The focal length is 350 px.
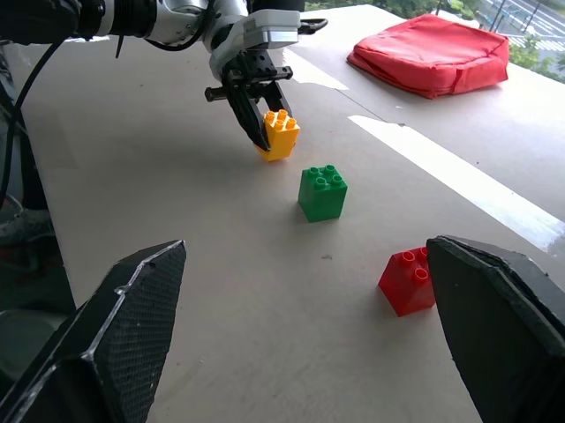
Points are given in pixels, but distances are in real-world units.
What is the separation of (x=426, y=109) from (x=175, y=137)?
344mm

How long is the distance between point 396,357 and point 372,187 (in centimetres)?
17.5

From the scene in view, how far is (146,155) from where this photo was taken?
366 millimetres

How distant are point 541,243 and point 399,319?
0.171 meters

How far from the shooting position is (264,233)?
0.974ft

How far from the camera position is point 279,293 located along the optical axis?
0.834 ft

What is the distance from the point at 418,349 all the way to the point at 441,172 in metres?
0.219

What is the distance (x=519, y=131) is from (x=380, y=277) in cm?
35.4

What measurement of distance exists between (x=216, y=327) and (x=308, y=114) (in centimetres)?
31.2

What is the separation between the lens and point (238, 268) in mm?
269

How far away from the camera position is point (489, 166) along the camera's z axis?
1.292 feet

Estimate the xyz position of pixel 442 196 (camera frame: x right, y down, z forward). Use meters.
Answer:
(0.167, -0.016, 0.349)

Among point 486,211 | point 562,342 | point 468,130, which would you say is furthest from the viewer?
point 468,130

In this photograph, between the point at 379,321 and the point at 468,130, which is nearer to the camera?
the point at 379,321

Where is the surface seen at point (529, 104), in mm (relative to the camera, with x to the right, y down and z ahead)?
(385, -165, 526)

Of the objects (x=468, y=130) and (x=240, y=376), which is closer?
(x=240, y=376)

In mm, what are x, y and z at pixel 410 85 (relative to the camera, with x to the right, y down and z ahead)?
(198, -189, 517)

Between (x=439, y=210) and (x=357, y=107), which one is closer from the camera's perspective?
(x=439, y=210)

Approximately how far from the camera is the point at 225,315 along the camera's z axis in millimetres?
239

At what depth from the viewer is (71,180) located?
0.330 meters

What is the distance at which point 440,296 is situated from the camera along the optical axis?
0.092 m

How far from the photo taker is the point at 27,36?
0.950ft

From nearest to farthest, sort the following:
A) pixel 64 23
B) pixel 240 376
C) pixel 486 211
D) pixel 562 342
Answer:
pixel 562 342
pixel 240 376
pixel 64 23
pixel 486 211
